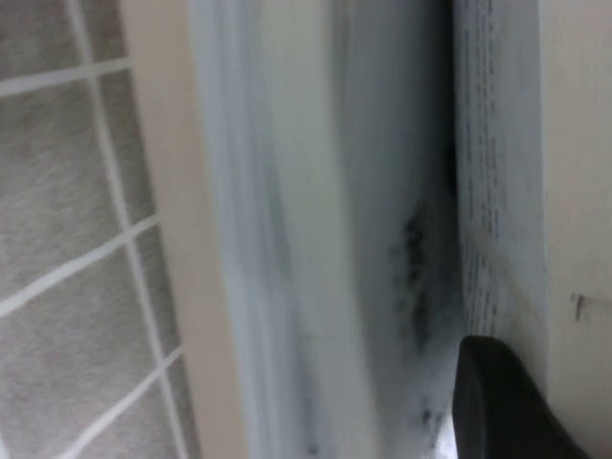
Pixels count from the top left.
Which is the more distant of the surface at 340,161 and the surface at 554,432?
Farther: the surface at 340,161

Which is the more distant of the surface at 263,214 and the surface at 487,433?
Farther: the surface at 263,214

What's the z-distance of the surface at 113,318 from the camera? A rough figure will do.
It's roughly 16 cm from the lens.

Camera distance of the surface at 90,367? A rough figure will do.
Somewhere near 16 cm.

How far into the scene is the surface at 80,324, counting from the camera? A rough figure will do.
Looks like 15 cm.

